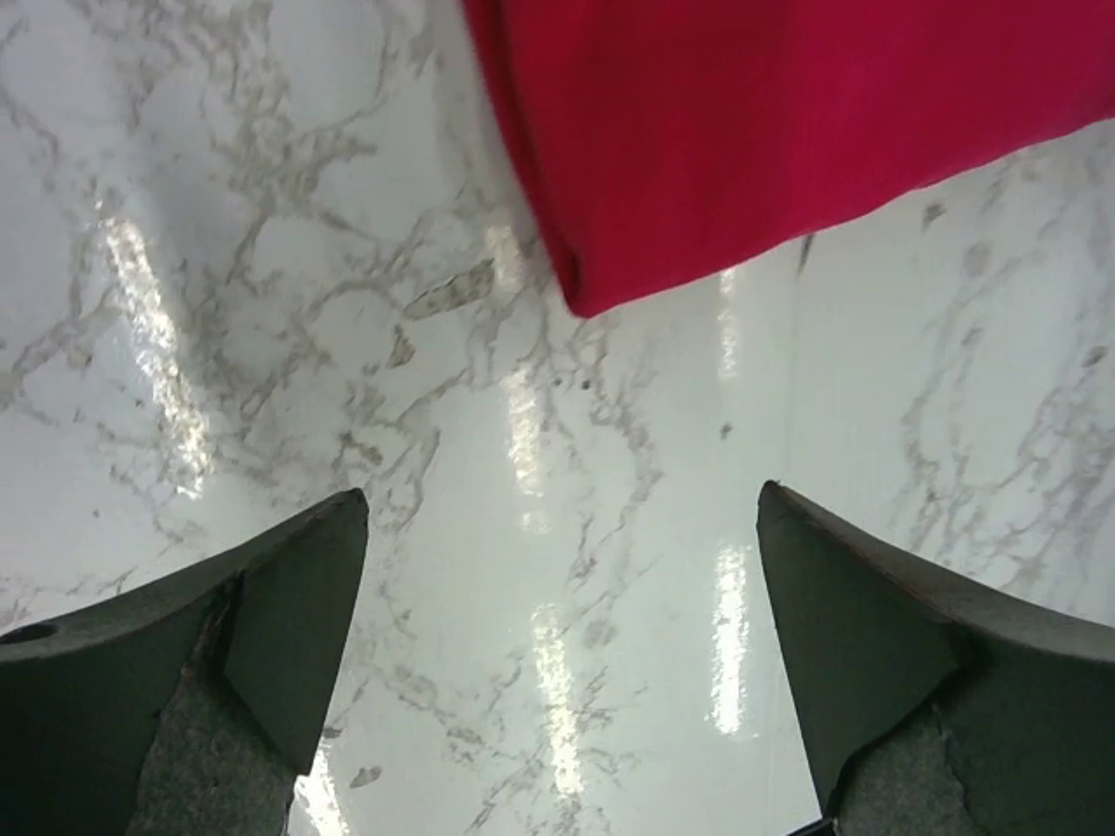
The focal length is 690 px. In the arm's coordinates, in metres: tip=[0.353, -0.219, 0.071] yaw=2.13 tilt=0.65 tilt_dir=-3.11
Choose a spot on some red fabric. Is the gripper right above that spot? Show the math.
Red fabric: pixel (687, 134)
Where the gripper would land: (490, 424)
Offset right in the image: about 0.044 m
Offset up in the image: about 0.078 m
Image right, in the arm's axes = (cos(yaw), sin(yaw)) = (cos(2.13), sin(2.13)) = (-0.531, 0.848)
Image up, in the arm's axes = (-sin(yaw), cos(yaw)) = (-0.848, -0.531)
Move = offset right * image right + offset up * image up = 0.044 * (-0.531, 0.848) + 0.078 * (-0.848, -0.531) = (-0.090, -0.004) m
New position = tip + move = (0.353, -0.219) + (-0.090, -0.004) = (0.263, -0.223) m
Distance to move = sqrt((-0.090)^2 + (-0.004)^2) = 0.090 m
Lined up (within 0.02 m)? 0.090 >= 0.02, so no
